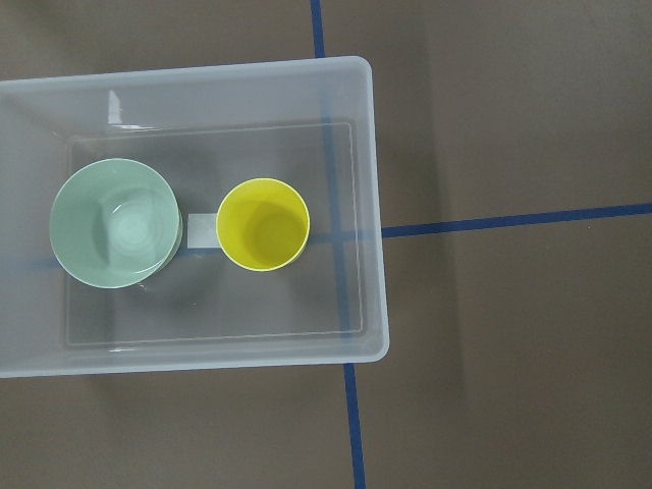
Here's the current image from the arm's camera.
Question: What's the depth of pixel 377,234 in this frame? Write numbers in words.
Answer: thirty-seven centimetres

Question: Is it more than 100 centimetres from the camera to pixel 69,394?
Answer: no

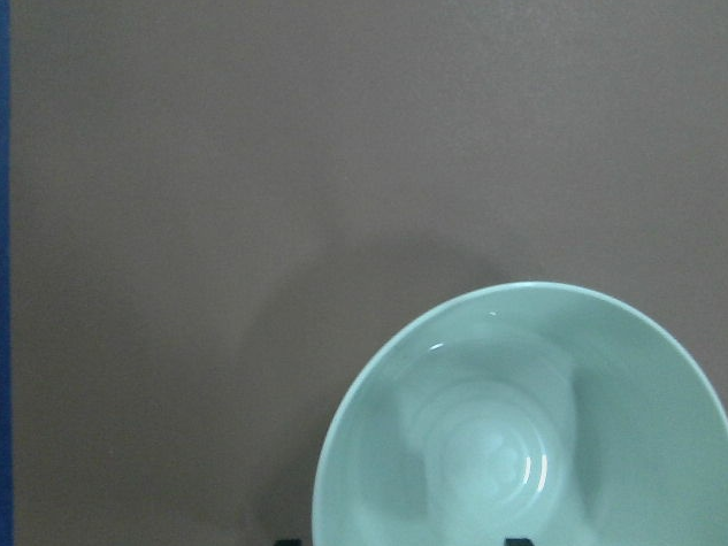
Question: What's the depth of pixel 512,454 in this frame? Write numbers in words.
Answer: eighteen centimetres

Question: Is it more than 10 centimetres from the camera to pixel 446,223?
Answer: yes

